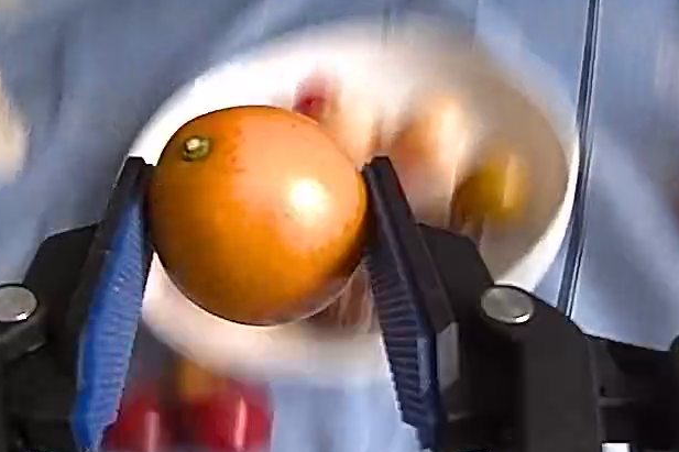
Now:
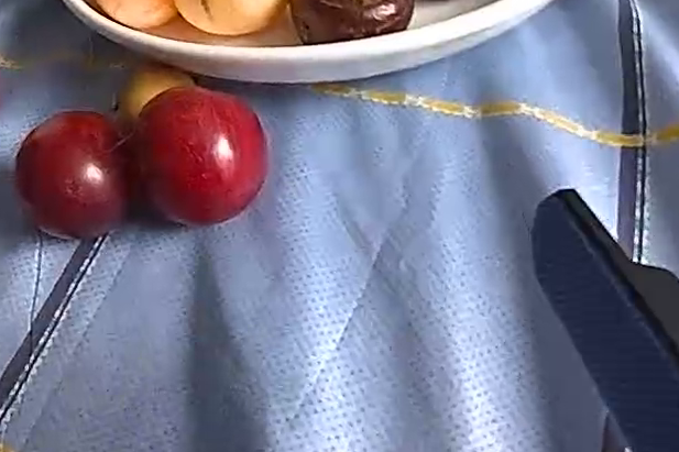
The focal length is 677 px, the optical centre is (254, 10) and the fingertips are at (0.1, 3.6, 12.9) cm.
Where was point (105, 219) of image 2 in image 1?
[159, 451]
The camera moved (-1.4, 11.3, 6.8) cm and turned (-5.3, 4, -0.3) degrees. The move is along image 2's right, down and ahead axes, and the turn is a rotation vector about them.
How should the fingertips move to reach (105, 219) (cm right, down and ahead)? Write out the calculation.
Same point in image 1: (159, 451)
Lens distortion: too large to triangulate
Estimated depth ~ 19.0 cm
Right of the camera ~ -4.4 cm
Down from the camera ~ 6.2 cm
Offset = (right, down, depth) - fingertips = (-4.4, 6.2, 19.0) - (0.1, 3.6, 12.9) = (-4.5, 2.6, 6.1) cm
If I closed now, would that point be between the fingertips? no
